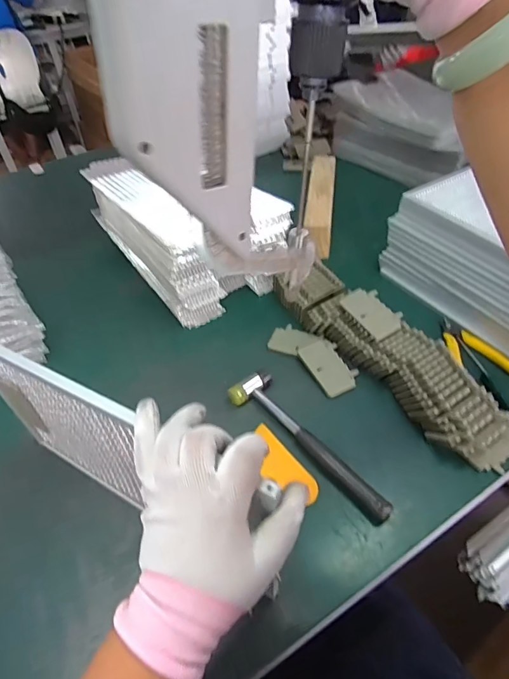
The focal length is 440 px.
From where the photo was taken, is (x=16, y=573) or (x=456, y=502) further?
(x=16, y=573)

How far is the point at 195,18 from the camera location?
0.167 m

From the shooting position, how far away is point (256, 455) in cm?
28.5

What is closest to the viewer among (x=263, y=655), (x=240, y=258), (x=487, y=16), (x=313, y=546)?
(x=487, y=16)

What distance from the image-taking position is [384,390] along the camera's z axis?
0.579 meters

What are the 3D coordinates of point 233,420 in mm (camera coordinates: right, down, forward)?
(-27, 104, 566)

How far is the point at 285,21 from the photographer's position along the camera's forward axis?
919 millimetres

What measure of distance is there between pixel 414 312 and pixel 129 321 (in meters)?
0.454

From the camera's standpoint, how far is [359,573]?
43.5cm

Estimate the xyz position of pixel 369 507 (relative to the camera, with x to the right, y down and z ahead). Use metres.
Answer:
(0.122, 0.178, 0.465)

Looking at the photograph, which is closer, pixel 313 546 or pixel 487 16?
pixel 487 16

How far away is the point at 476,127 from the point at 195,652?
31.7 cm

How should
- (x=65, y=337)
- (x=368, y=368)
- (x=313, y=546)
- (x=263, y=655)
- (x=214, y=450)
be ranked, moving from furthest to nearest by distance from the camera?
(x=65, y=337) → (x=368, y=368) → (x=313, y=546) → (x=263, y=655) → (x=214, y=450)

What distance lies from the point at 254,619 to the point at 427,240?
1.779ft

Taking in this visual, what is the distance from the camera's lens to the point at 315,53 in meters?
0.214

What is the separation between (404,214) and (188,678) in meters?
0.632

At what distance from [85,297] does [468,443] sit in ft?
2.127

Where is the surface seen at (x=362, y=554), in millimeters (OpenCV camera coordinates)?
(109, 217, 443)

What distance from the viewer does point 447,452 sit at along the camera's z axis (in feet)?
1.656

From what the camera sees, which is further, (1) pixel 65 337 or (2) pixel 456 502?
(1) pixel 65 337

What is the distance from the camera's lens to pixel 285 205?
654mm

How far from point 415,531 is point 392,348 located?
0.723 ft

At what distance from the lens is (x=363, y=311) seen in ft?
1.988
